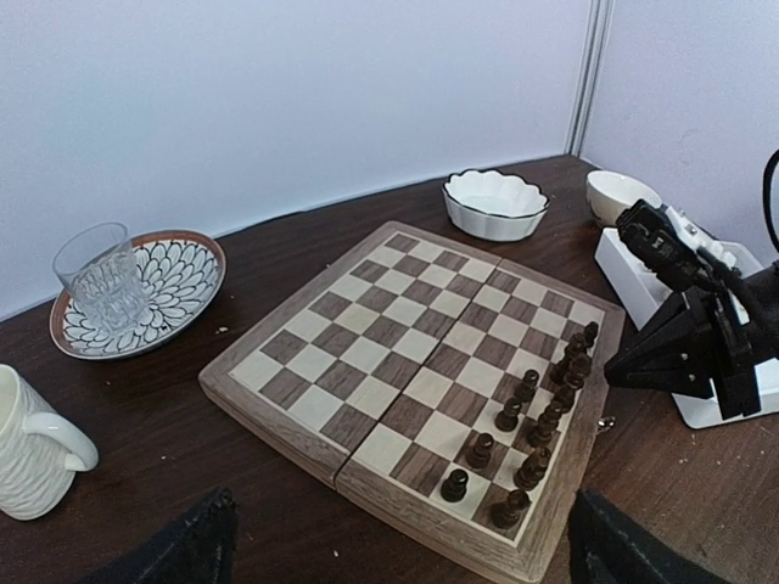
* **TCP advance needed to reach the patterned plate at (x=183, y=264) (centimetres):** 34
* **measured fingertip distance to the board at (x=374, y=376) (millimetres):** 214
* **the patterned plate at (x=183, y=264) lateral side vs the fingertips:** left
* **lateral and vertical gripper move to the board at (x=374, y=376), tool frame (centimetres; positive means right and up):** [-2, -9]
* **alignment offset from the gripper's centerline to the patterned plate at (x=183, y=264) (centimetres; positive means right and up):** [-26, -5]
